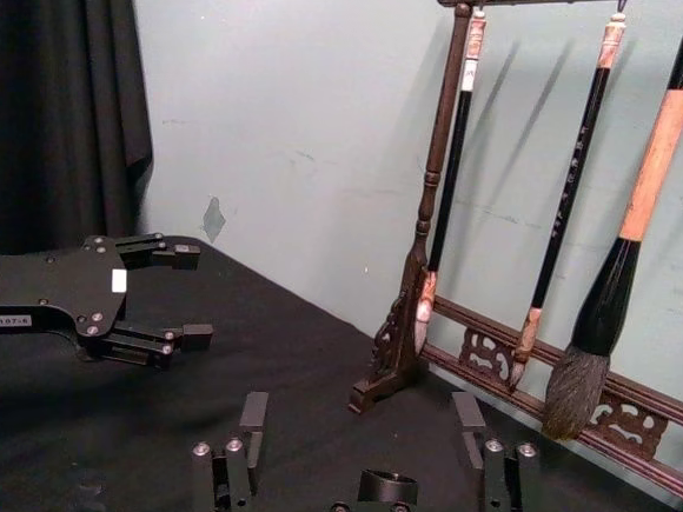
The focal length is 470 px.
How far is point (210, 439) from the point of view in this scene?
35.0 cm

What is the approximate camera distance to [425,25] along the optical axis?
1.388ft

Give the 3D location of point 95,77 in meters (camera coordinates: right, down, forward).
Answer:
(-0.436, -0.318, 0.818)

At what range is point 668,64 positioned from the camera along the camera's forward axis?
0.299m

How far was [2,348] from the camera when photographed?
0.430 m

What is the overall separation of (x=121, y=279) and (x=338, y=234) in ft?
0.981

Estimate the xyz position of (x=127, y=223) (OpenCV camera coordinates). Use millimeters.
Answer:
(-428, -66, 923)

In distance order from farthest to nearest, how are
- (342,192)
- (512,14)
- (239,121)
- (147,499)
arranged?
(239,121)
(342,192)
(512,14)
(147,499)

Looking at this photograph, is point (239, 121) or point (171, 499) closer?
point (171, 499)

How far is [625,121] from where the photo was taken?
0.321 m

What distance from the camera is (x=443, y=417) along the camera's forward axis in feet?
1.332

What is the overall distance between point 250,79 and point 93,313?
0.451m

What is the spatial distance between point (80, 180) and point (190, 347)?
2.334 ft

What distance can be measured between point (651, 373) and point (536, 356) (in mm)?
87

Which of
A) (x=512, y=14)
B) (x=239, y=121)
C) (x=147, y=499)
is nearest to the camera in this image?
(x=147, y=499)

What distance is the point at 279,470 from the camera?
33.0 cm

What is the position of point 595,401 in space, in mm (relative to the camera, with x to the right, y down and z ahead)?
(158, 91, 287)

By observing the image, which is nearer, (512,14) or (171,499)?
(171,499)

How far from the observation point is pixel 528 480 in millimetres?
126

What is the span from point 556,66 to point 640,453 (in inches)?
10.87

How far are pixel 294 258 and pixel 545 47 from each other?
1.235 ft

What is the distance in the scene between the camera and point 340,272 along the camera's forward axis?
1.821 feet

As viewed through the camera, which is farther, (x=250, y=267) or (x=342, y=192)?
(x=250, y=267)
